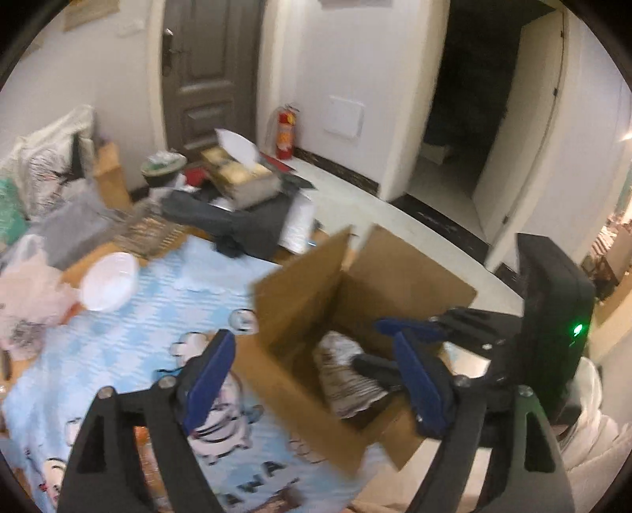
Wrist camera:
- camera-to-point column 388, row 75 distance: 1.08 metres
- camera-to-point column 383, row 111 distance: 1.26 metres
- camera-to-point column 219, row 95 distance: 1.50 metres
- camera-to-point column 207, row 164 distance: 0.43 metres
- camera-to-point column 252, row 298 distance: 0.19 metres
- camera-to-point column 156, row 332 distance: 0.32 metres
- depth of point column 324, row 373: 0.28 metres
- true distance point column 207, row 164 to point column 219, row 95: 1.70 metres
